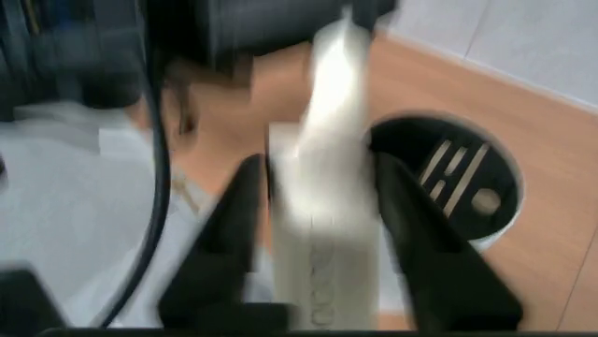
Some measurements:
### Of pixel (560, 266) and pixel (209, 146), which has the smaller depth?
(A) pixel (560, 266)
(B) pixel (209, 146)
A

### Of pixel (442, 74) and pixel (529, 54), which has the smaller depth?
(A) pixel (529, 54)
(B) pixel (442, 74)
A

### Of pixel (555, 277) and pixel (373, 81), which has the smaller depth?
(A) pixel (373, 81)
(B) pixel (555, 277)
B

